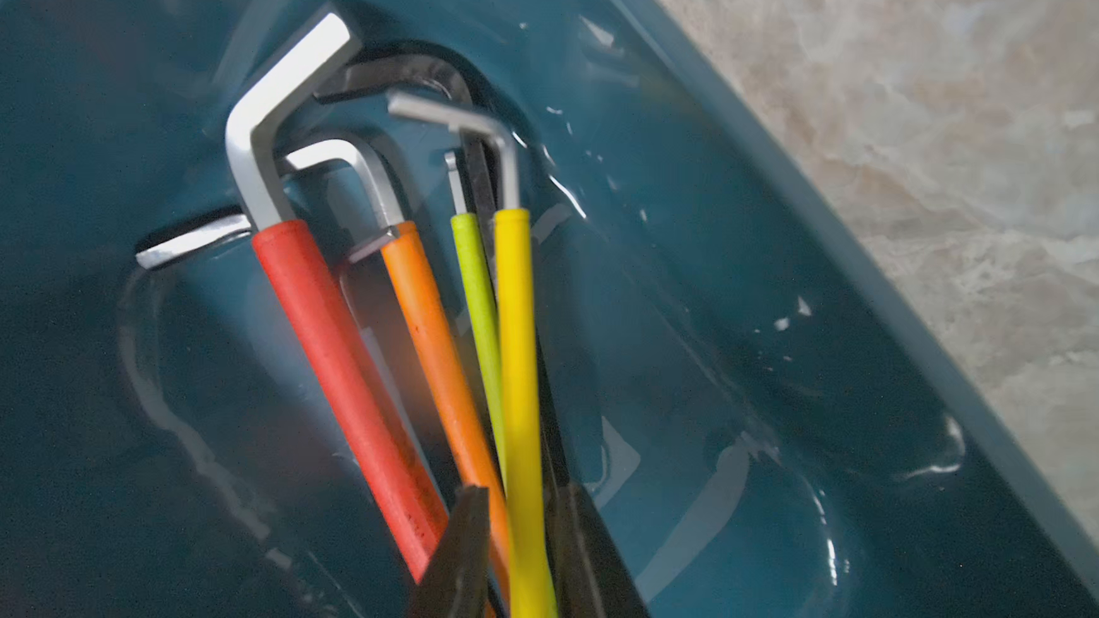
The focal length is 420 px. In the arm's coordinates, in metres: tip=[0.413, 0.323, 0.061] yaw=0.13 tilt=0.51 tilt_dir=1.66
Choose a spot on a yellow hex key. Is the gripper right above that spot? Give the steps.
Yellow hex key: pixel (515, 353)
Going straight down, the gripper lands at: (525, 493)
Offset right in the image ≈ -0.003 m
Offset up in the image ≈ 0.030 m
Image right, in the arm's axes = (cos(yaw), sin(yaw)) = (cos(0.13), sin(0.13)) = (0.992, 0.130)
Image up, in the arm's axes = (-sin(yaw), cos(yaw)) = (-0.130, 0.992)
Move = offset right × image right + offset up × image up = -0.003 × (0.992, 0.130) + 0.030 × (-0.130, 0.992) = (-0.007, 0.029) m
New position = tip + move = (0.413, 0.323) + (-0.007, 0.029) = (0.406, 0.352) m
Length of the move = √((-0.007)² + 0.029²) = 0.030 m
Lined up (within 0.02 m)? 0.030 ≥ 0.02, so no
